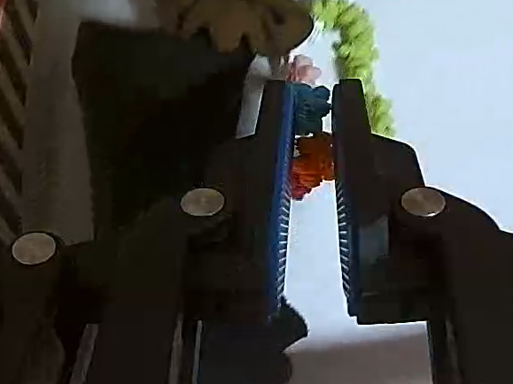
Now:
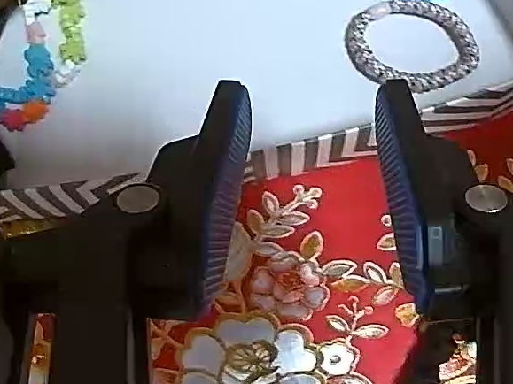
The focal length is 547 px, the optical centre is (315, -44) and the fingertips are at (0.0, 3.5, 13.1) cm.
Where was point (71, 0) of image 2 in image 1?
[358, 30]
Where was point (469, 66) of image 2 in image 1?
out of view
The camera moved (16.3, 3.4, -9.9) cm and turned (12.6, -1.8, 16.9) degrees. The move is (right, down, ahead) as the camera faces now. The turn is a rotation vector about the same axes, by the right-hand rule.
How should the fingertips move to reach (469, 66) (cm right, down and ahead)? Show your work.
Same point in image 1: out of view, so can't triangulate
Depth ≈ 24.8 cm
Right of the camera ≈ 7.3 cm
Down from the camera ≈ 5.2 cm
Offset = (right, down, depth) − fingertips = (7.3, 5.2, 24.8) − (0.0, 3.5, 13.1) = (7.3, 1.7, 11.7) cm
Is that point where the fingertips would close? no
